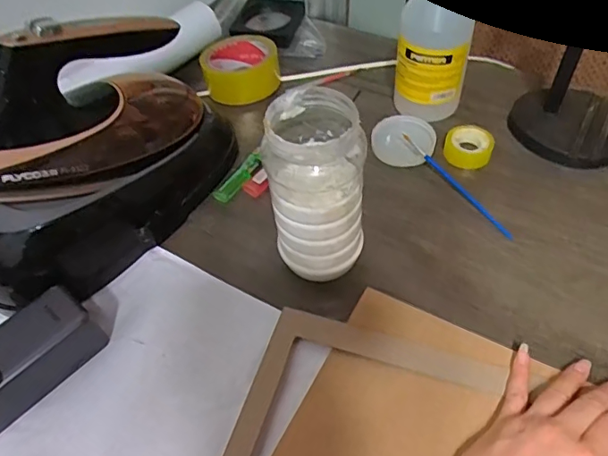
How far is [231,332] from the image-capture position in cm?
43.6

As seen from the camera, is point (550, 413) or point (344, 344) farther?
point (344, 344)

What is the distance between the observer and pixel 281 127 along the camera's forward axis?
0.410 meters

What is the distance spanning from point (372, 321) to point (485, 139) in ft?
0.824

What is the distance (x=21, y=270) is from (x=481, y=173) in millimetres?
465

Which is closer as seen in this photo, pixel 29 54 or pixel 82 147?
pixel 29 54

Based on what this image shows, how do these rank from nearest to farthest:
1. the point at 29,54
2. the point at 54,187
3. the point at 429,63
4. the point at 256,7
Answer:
the point at 29,54, the point at 54,187, the point at 429,63, the point at 256,7

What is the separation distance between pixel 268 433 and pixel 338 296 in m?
0.139

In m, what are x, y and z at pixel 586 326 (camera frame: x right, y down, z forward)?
(0.239, 0.083, 0.427)

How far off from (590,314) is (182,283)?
0.359 m

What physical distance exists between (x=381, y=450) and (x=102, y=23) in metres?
0.422

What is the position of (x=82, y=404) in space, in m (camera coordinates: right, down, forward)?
(-0.181, 0.144, 0.413)

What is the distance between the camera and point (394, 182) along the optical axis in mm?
549

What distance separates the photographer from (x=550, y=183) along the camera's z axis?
1.732ft

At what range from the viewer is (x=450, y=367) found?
1.348ft

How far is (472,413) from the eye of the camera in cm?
38.7

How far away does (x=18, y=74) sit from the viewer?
39.2 cm

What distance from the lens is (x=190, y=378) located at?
16.37 inches

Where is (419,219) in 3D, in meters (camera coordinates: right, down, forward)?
(0.118, -0.009, 0.515)

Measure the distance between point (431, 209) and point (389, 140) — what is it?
0.343ft

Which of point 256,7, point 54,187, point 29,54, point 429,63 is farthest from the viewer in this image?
point 256,7

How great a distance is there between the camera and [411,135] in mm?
574

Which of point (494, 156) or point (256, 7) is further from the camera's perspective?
point (256, 7)
